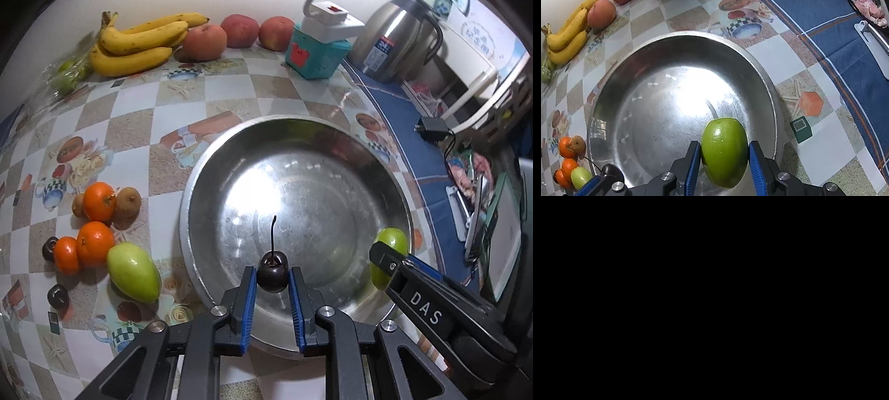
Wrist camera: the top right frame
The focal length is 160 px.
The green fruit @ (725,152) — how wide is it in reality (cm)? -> 3 centimetres wide.
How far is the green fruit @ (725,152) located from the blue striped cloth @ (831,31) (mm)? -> Somewhere around 233 millimetres.
